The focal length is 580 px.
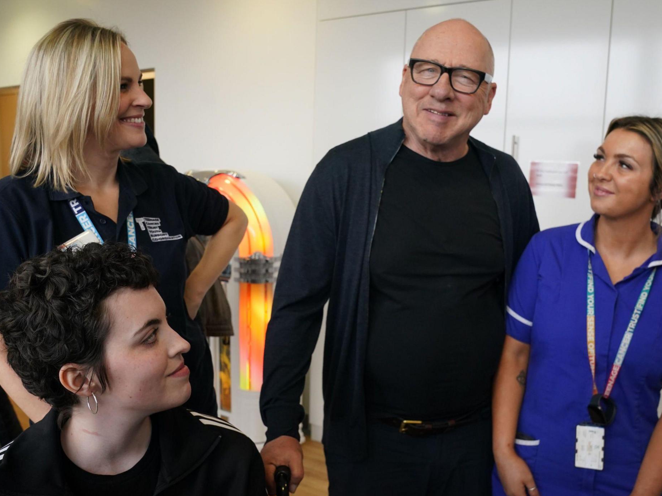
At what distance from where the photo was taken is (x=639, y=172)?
155 cm

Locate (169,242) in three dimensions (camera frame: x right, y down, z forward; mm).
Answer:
(-435, -15, 1569)

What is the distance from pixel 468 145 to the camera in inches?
69.2

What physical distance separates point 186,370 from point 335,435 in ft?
1.90

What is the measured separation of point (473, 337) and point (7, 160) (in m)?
8.12

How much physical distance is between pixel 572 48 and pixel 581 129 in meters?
0.42

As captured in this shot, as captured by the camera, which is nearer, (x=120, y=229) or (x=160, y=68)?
(x=120, y=229)

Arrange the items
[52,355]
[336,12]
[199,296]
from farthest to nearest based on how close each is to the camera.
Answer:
[336,12] > [199,296] > [52,355]

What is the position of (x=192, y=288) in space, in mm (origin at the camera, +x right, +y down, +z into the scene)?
(-432, 126, 1821)

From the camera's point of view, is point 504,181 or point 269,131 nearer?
point 504,181

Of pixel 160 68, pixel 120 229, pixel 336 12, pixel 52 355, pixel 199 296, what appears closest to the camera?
pixel 52 355

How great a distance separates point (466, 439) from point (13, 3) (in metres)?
6.40

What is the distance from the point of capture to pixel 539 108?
3099 millimetres

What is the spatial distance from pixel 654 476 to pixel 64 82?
1.76m

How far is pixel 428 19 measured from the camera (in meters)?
3.38

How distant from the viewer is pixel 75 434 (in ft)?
4.00

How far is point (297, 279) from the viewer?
1.54 meters

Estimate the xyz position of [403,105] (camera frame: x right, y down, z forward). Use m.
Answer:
(0.20, -0.40, 1.60)

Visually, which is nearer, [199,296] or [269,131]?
[199,296]

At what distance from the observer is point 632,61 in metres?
2.84

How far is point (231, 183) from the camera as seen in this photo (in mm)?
3656

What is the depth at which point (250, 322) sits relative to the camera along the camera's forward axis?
369 cm

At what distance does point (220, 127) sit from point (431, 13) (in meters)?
1.86
